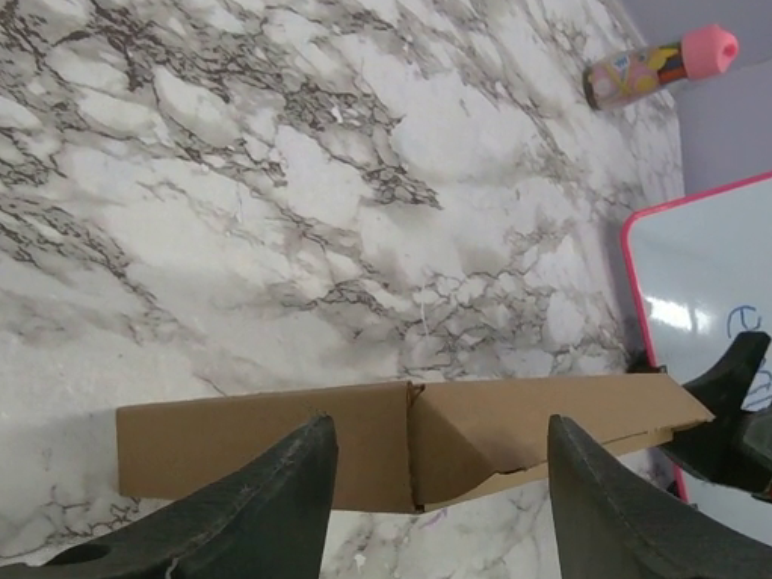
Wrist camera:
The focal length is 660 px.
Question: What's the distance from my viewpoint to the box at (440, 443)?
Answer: 15.3 cm

